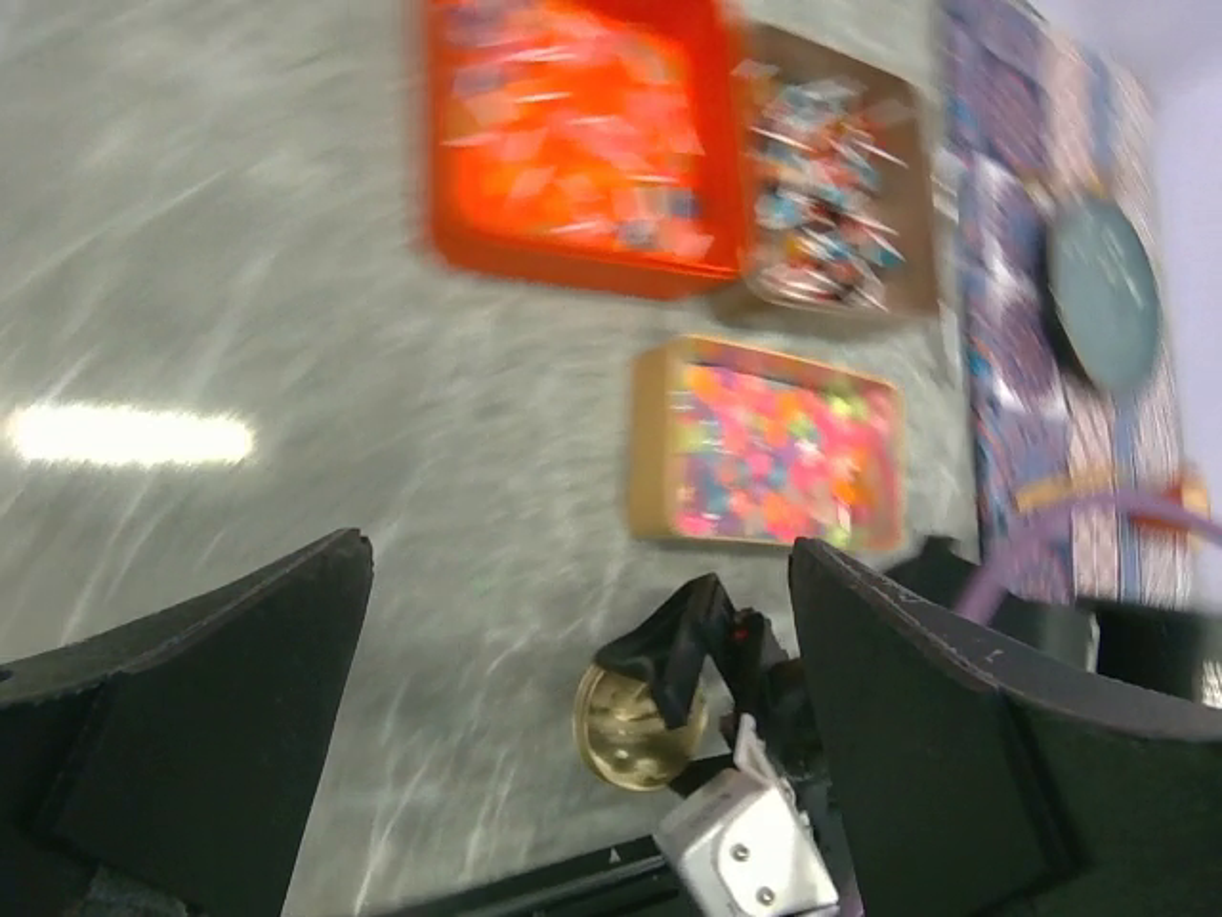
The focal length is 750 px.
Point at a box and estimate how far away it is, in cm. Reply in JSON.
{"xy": [650, 446], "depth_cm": 43.1}
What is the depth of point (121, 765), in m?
0.074
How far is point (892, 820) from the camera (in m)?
0.097
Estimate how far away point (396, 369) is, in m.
0.382
